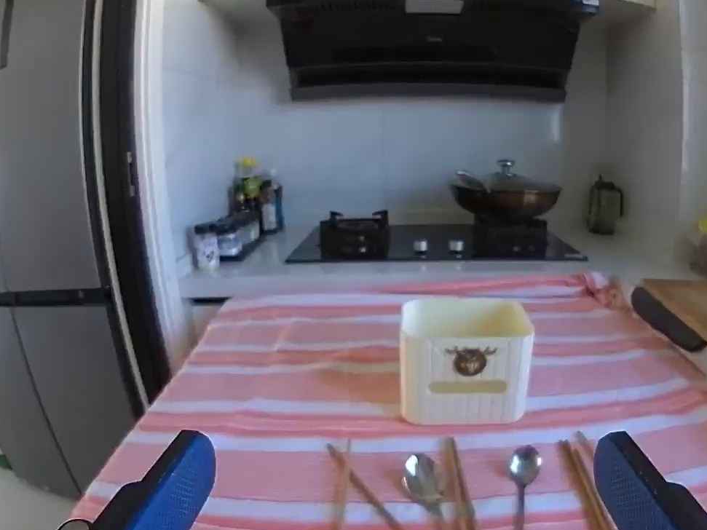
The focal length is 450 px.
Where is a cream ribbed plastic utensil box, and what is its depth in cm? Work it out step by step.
Location: (465, 351)
Edges: (400, 361), (531, 361)
Apparent size = 531 − 400 = 131 px
True size ≈ 15.5 cm
Distance from the camera = focal length × true size / apparent size = 450 × 15.5 / 131 = 53.2 cm
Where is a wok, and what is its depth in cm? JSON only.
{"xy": [506, 197], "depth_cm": 107.5}
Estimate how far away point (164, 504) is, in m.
0.080
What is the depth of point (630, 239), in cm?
126.2
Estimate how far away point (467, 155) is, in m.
1.417
